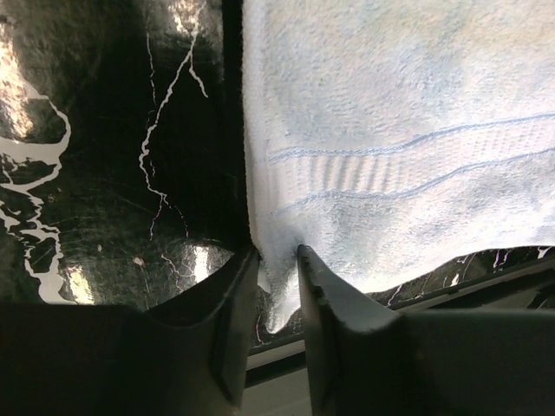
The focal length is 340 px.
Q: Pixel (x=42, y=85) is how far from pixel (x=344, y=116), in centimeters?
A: Around 9.6 cm.
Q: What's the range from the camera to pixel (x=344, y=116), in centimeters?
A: Around 12.9 cm.
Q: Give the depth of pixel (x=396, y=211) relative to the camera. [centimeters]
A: Around 16.4 cm.
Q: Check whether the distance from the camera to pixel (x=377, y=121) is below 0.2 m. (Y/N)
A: Y.
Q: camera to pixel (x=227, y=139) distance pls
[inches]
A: Around 4.7 in.
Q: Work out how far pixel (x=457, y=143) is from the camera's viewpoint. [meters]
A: Around 0.159 m.
